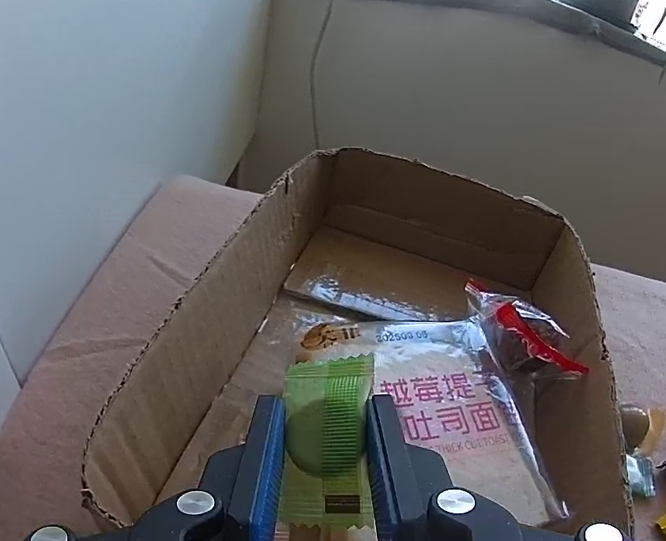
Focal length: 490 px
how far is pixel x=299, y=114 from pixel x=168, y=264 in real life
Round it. About 20 in
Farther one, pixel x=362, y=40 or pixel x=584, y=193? Pixel x=584, y=193
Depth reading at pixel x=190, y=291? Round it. About 7 in
